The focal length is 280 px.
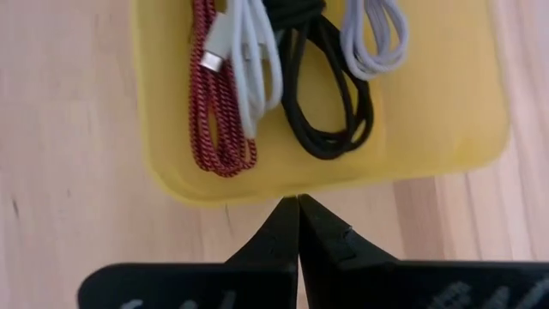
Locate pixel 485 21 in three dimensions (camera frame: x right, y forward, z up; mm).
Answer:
(146, 186, 92)

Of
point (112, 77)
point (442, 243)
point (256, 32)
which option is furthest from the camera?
point (442, 243)

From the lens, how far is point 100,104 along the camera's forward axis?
0.481 ft

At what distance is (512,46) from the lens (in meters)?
0.189

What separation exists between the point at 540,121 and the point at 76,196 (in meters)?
0.294

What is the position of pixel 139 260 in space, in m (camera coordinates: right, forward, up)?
(-0.069, 0.144, -0.055)

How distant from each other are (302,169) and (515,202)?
0.147 meters

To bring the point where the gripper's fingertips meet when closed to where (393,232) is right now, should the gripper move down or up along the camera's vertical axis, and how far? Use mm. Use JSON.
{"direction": "down", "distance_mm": 27}

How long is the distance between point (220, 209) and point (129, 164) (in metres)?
0.054

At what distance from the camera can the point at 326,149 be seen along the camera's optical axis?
151 millimetres

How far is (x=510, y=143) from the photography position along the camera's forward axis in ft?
0.601

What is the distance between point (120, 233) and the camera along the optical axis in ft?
0.471

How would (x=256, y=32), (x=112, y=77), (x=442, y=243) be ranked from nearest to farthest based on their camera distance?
(x=256, y=32) < (x=112, y=77) < (x=442, y=243)

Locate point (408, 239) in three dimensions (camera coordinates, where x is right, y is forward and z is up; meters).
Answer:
(0.083, 0.166, -0.050)

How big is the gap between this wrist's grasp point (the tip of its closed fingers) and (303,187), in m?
0.048

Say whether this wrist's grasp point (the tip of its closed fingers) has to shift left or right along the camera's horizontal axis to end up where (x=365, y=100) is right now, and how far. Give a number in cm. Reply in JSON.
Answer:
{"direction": "right", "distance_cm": 4.3}

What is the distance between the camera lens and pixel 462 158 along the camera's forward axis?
17.5 cm

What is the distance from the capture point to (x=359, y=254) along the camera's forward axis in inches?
2.38

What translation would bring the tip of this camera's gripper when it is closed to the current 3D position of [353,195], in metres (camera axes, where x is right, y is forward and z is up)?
(0.038, 0.053, -0.004)

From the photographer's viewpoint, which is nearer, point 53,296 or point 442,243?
point 53,296

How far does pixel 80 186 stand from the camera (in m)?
0.142

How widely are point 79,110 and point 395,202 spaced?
0.185 m

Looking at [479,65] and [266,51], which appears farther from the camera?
[479,65]

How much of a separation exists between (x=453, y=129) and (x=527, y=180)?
65 millimetres

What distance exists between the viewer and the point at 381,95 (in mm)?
170

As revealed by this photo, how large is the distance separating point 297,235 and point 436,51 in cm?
17.2

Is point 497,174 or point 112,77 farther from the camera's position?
point 497,174
